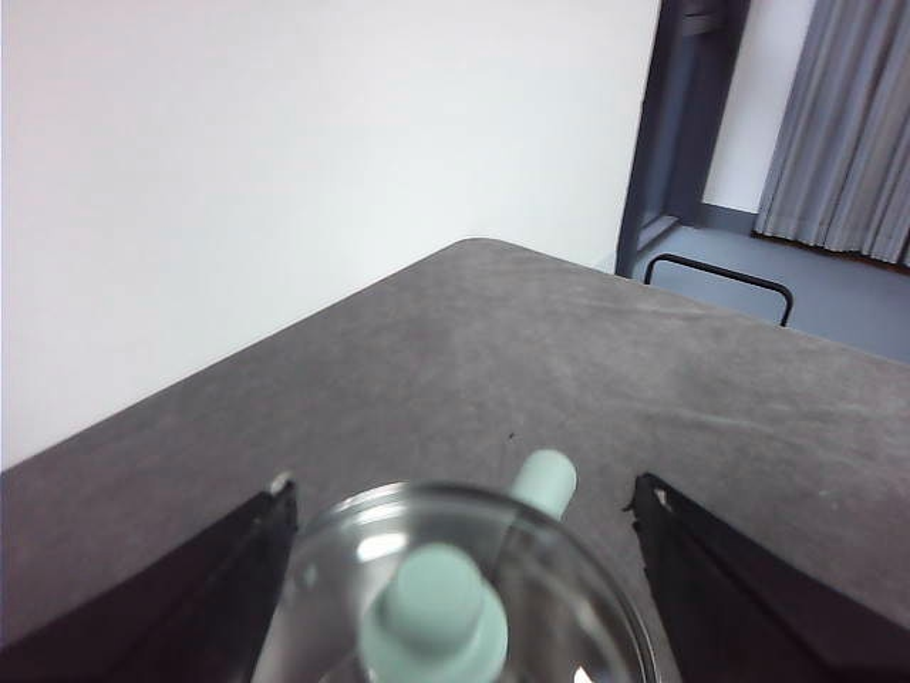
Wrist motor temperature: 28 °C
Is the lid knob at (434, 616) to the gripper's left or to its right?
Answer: left
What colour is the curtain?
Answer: The curtain is grey.
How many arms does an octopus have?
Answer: Eight arms
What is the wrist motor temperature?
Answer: The wrist motor temperature is 28 °C.
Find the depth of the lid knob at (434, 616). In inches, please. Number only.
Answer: 7.8
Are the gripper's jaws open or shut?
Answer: Open
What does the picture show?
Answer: A round, see-through lid with a pale green knob sits between two dark gripper fingers on a grey table, with a white wall and a curtain behind.
